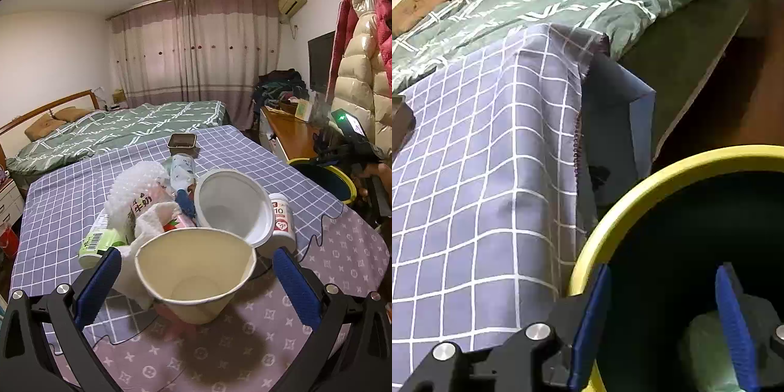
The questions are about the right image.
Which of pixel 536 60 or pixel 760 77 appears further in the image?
pixel 760 77

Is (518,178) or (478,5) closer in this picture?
(518,178)

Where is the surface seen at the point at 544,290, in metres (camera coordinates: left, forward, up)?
(0.025, 0.163, -0.049)

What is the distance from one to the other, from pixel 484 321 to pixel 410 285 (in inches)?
2.88

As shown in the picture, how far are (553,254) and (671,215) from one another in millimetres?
97

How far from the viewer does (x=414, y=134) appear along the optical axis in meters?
0.304

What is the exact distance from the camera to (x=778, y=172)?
0.660 ft

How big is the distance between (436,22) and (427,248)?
2.045m

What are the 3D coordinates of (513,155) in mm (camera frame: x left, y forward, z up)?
(50, 209, 26)

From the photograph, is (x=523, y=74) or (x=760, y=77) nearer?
(x=523, y=74)

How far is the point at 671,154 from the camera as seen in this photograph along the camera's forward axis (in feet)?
3.989

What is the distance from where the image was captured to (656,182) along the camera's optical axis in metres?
0.219

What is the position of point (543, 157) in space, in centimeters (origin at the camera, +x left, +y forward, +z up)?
(3.1, 22.0, 2.6)

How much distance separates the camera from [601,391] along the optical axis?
0.153 meters

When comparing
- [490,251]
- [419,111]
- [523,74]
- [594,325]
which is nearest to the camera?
[594,325]

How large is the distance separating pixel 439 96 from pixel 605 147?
0.250 m

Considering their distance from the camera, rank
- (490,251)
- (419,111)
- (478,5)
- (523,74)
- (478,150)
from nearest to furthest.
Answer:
1. (490,251)
2. (478,150)
3. (523,74)
4. (419,111)
5. (478,5)

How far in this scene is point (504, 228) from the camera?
6.93 inches

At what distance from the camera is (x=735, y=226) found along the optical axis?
0.796ft

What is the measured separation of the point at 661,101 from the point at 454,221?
31.22 inches

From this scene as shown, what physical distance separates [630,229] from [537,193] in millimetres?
69

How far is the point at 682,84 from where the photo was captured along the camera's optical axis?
0.944m

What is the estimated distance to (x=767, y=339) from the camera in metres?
0.068
